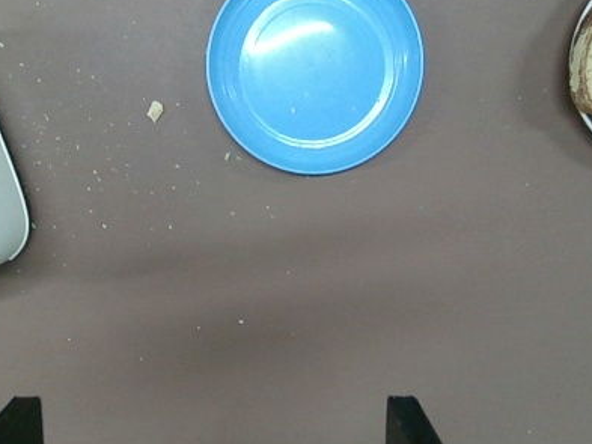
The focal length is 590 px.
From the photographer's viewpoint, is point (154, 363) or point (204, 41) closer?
point (204, 41)

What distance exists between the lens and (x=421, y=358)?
2.018 ft

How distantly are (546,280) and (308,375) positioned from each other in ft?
0.85

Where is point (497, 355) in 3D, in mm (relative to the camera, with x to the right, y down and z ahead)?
(206, 136, 621)

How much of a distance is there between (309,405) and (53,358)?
26.7 centimetres

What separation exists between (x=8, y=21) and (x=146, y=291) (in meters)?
0.29

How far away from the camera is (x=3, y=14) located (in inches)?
20.22

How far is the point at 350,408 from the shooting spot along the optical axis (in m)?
0.62

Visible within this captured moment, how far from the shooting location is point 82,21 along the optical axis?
1.710 ft

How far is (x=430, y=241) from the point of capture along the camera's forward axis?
59.1 centimetres

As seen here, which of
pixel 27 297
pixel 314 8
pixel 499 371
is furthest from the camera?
pixel 499 371

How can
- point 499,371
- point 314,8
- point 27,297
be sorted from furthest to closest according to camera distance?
1. point 499,371
2. point 27,297
3. point 314,8

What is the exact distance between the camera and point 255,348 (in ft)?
1.97

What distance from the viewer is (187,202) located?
56.4 cm

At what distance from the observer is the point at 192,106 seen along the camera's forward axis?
0.55 m

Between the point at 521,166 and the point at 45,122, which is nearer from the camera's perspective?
the point at 45,122

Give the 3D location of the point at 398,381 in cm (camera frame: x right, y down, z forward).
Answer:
(10.4, 16.3, 61.8)

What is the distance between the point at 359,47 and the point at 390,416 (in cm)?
44.2

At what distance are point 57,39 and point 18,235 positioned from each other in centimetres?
18.7

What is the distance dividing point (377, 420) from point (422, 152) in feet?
0.92

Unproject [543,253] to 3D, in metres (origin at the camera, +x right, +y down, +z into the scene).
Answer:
(0.245, 0.031, 0.602)

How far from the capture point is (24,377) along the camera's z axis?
1.925ft

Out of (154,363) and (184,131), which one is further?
(154,363)
